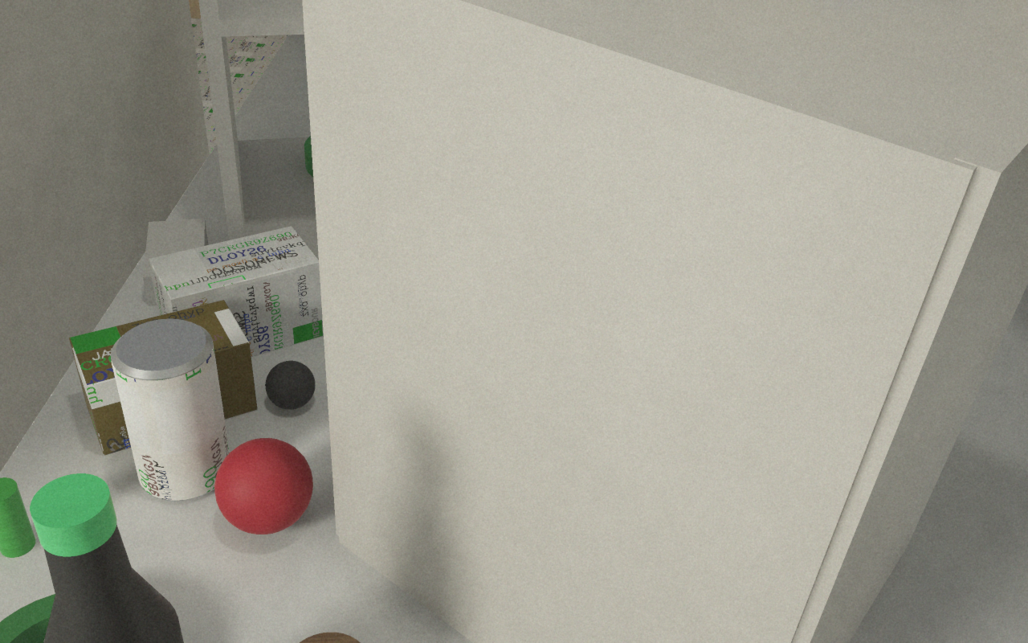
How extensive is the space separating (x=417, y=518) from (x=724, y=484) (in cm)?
23.9

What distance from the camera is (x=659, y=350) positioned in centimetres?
40.4

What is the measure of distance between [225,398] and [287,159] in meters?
0.434

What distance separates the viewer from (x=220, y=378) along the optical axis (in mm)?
742

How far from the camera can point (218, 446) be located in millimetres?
687

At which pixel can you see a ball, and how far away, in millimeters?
(263, 486), 635 millimeters

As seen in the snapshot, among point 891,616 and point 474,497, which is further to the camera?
point 891,616

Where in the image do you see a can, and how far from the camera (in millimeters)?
[172, 407], 638 millimeters

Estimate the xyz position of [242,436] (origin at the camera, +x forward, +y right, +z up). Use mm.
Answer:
(752, -214, -91)

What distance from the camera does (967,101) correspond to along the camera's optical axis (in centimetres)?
33.7

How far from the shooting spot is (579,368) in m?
0.440

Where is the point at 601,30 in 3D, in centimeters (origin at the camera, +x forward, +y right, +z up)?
(37.2, 3.4, 11.4)

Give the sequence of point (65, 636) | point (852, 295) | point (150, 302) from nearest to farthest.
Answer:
point (852, 295) → point (65, 636) → point (150, 302)

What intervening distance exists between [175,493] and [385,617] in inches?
7.22

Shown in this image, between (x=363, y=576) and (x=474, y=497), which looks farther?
(x=363, y=576)

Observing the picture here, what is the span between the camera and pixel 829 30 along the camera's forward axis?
1.279 feet

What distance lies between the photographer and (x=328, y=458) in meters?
0.739

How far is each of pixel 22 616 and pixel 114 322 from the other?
13.31 inches

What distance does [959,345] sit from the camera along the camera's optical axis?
0.402 meters
